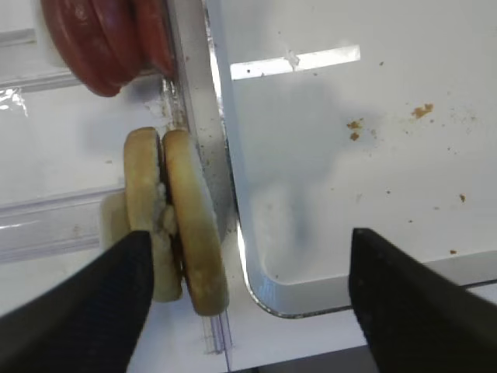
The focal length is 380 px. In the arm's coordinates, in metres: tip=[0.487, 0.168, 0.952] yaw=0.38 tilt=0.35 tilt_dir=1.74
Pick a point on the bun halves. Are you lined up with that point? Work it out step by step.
Bun halves: pixel (196, 225)
Going straight down, the gripper lands at: (235, 208)
Offset right in the image ≈ -0.020 m
Offset up in the image ≈ 0.005 m, ignoring height (the point only appears below the landing spot because of the viewpoint)
Image right, in the arm's axes = (cos(yaw), sin(yaw)) = (cos(0.38), sin(0.38)) = (0.929, 0.371)
Image up, in the arm's axes = (-sin(yaw), cos(yaw)) = (-0.371, 0.929)
Move = offset right × image right + offset up × image up = -0.020 × (0.929, 0.371) + 0.005 × (-0.371, 0.929) = (-0.020, -0.003) m
Goal = tip + move = (0.487, 0.168) + (-0.020, -0.003) = (0.467, 0.165) m
Length of the move = √((-0.020)² + (-0.003)²) = 0.02022 m
Lined up (within 0.02 m)? 0.02022 ≥ 0.02, so no
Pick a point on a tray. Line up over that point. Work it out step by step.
Tray: pixel (311, 179)
Going straight down, the gripper lands at: (235, 208)
Offset right in the image ≈ 0.049 m
Offset up in the image ≈ 0.017 m
Image right, in the arm's axes = (cos(yaw), sin(yaw)) = (cos(0.38), sin(0.38)) = (0.929, 0.371)
Image up, in the arm's axes = (-sin(yaw), cos(yaw)) = (-0.371, 0.929)
Move = offset right × image right + offset up × image up = 0.049 × (0.929, 0.371) + 0.017 × (-0.371, 0.929) = (0.039, 0.034) m
Goal = tip + move = (0.487, 0.168) + (0.039, 0.034) = (0.526, 0.202) m
Length of the move = √(0.039² + 0.034²) = 0.052 m
Lined up already (within 0.02 m)? 0.052 ≥ 0.02, so no
